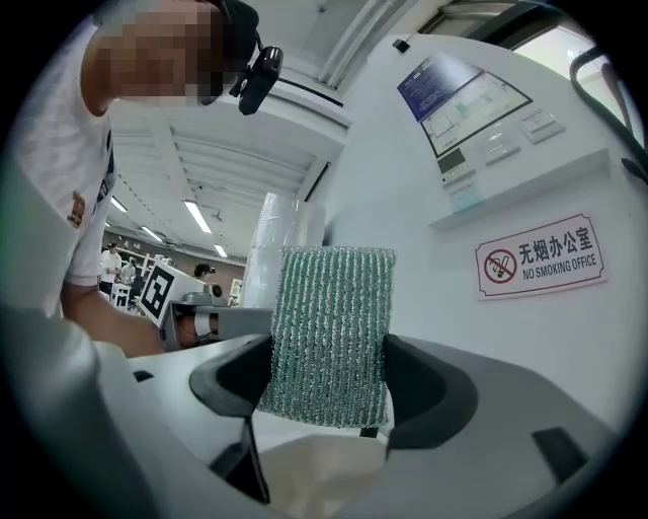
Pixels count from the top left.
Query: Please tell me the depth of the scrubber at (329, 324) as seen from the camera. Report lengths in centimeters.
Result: 8.3 cm
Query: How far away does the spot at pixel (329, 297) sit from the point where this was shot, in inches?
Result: 3.4 in
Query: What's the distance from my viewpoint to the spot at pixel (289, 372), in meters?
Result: 0.076 m
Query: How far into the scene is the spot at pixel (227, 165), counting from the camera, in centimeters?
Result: 158.5 cm
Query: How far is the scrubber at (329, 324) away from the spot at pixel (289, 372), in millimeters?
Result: 38 mm
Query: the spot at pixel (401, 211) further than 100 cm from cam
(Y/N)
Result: N
